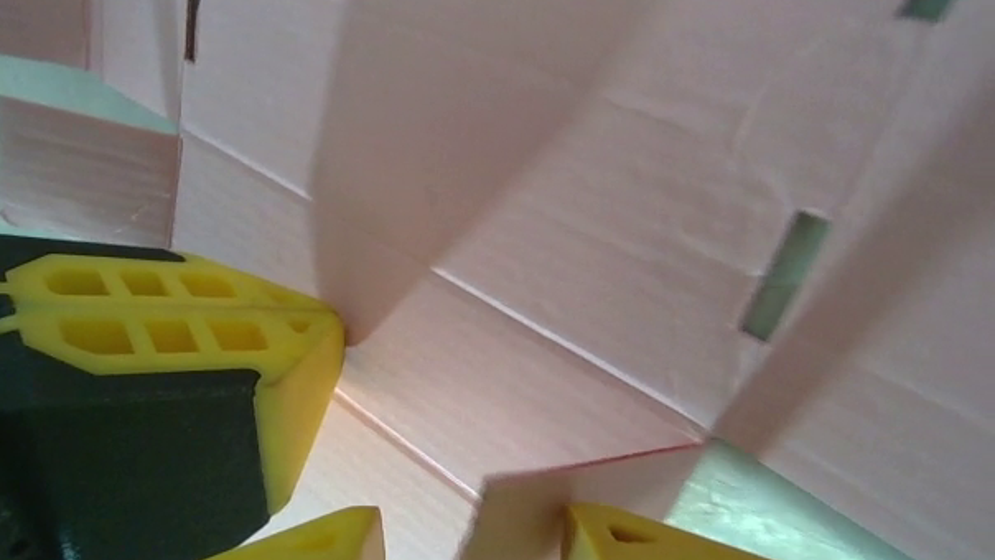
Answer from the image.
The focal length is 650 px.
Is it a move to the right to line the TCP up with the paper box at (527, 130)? yes
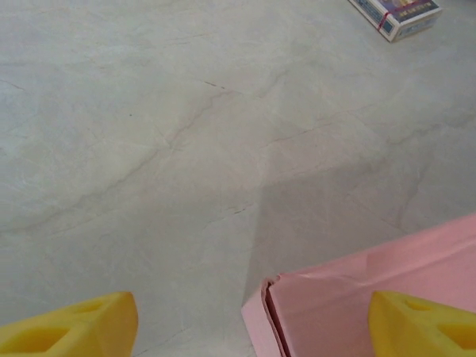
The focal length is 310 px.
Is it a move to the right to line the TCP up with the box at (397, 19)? yes
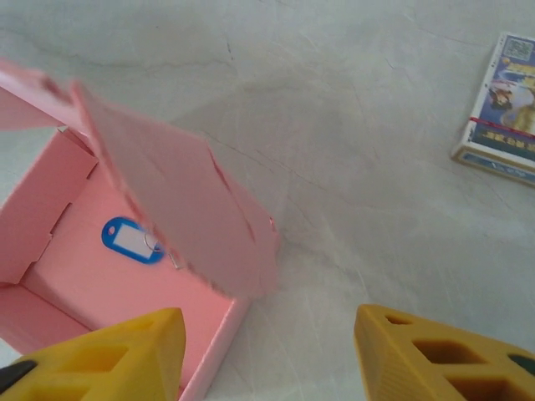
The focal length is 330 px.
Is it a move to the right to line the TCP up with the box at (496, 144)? yes
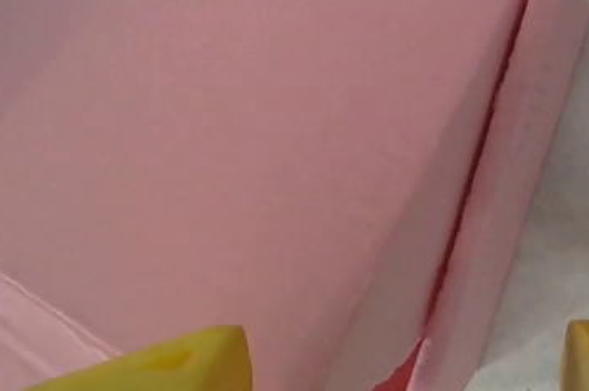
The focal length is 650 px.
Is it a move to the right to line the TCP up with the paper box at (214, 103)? no
